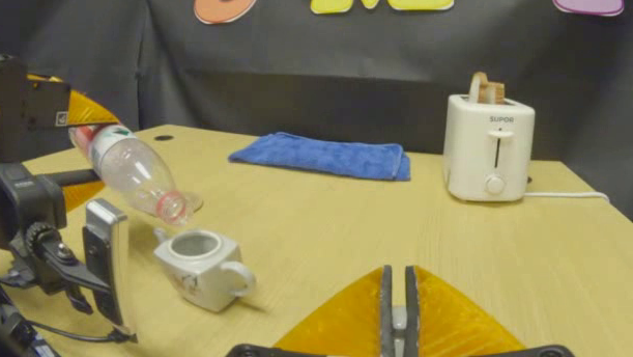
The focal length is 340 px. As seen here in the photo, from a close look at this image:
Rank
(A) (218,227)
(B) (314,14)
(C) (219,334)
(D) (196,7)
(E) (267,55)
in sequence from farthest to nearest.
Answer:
(D) (196,7), (E) (267,55), (B) (314,14), (A) (218,227), (C) (219,334)

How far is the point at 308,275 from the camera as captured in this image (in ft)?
1.053

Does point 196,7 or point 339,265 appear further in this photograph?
point 196,7

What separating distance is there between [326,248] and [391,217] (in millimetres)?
118

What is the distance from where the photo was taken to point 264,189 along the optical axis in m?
0.546

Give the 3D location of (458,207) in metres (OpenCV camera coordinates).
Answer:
(0.207, 0.053, 0.457)

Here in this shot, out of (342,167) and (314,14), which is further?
(314,14)

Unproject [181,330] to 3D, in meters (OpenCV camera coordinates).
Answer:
(-0.121, 0.145, 0.231)

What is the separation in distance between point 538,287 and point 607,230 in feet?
0.607

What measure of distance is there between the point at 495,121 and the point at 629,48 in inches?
15.04

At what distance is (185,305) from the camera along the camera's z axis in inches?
10.38

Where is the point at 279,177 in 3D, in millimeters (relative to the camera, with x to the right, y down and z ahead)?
(-68, 0, 600)

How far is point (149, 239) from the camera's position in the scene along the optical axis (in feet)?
1.219

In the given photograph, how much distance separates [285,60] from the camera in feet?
2.594

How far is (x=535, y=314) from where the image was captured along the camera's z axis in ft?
0.706

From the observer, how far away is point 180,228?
40.4 cm

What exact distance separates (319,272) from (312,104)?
56.3 cm

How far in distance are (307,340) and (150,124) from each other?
118.9 cm

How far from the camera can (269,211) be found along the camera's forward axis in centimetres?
46.8

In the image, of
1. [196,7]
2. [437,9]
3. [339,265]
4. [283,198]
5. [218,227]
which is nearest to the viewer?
[339,265]

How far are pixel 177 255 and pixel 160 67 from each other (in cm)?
103.1

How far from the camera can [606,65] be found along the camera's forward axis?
413 millimetres

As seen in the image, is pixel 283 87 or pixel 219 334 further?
pixel 283 87
